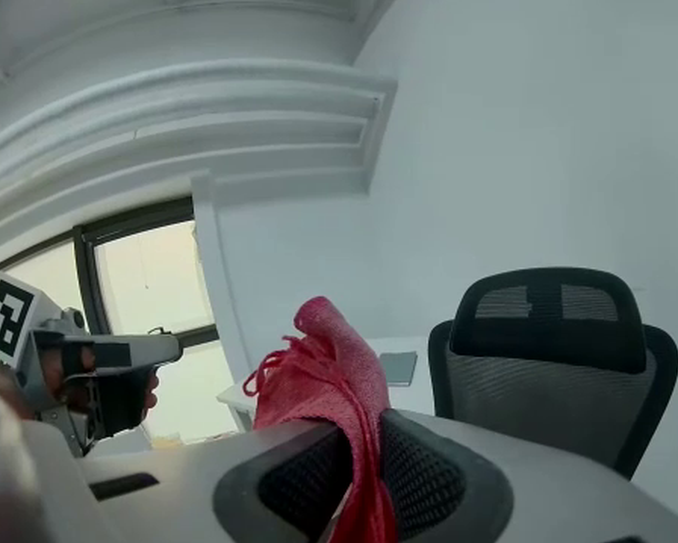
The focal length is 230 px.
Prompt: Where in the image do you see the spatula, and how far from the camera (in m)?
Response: No spatula in view, so I can't say.

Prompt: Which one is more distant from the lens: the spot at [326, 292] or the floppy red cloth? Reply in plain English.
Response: Of the spot at [326, 292] and the floppy red cloth, the one farther from the camera is the spot at [326, 292].

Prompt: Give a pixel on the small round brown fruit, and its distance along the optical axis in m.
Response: This image doesn't seem to have a small round brown fruit in it.

